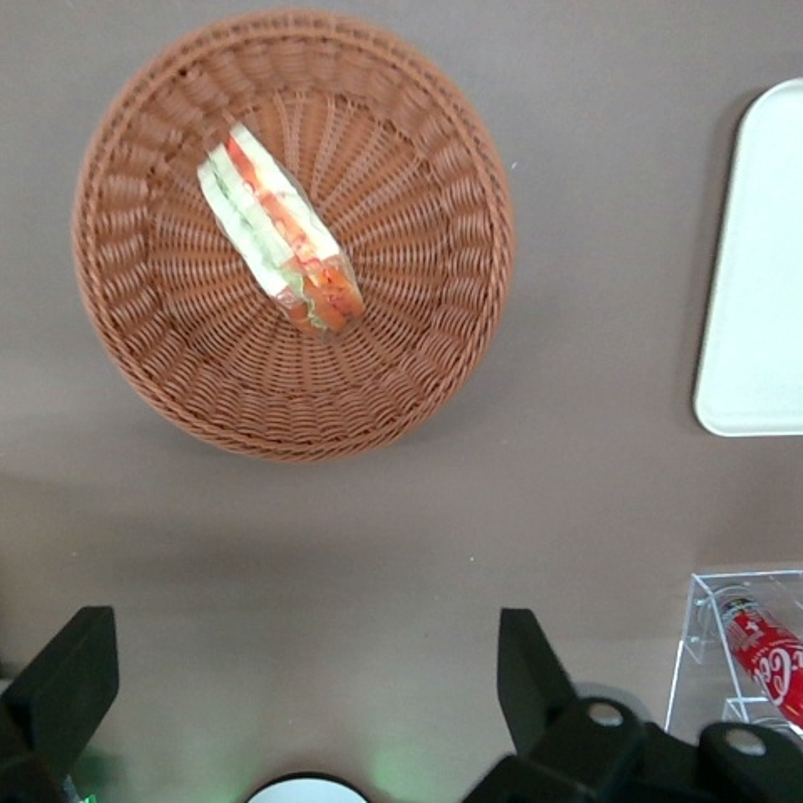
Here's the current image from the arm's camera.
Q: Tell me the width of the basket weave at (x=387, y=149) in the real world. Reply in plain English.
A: The basket weave at (x=387, y=149) has a width of 11.3 inches.
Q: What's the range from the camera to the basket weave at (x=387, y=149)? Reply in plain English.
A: In this image, the depth of the basket weave at (x=387, y=149) is roughly 17.8 inches.
